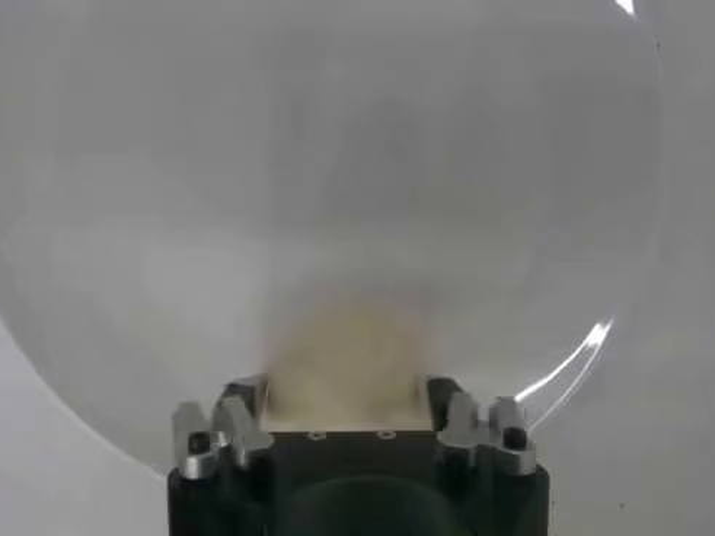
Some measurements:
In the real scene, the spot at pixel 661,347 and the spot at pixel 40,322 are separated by 32 centimeters, point to point.
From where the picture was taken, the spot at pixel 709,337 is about 28 centimeters away.
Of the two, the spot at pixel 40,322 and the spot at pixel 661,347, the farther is the spot at pixel 661,347.
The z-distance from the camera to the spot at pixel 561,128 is 24 centimeters.
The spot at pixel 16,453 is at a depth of 22 centimeters.
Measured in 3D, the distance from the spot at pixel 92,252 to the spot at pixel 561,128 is 23 centimeters.
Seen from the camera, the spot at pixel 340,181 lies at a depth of 23 centimeters.
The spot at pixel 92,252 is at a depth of 21 centimeters.
